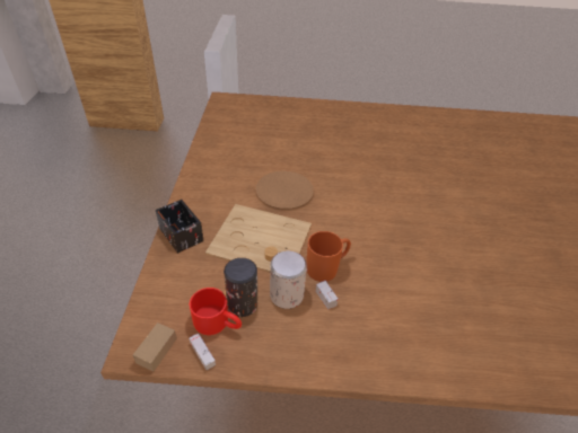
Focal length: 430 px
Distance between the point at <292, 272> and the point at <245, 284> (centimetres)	9.8
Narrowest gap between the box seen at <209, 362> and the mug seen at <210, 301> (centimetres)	1.0
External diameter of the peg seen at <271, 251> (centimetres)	3.1
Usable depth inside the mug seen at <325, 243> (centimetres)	8.5
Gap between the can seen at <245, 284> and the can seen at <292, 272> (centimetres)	2.9
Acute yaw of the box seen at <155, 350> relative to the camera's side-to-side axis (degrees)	67
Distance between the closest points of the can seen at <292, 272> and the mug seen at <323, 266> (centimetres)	3.5
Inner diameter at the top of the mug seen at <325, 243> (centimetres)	7.3
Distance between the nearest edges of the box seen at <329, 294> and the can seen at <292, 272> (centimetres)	2.9
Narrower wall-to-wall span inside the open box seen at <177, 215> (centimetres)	5.8
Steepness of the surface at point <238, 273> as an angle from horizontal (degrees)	0
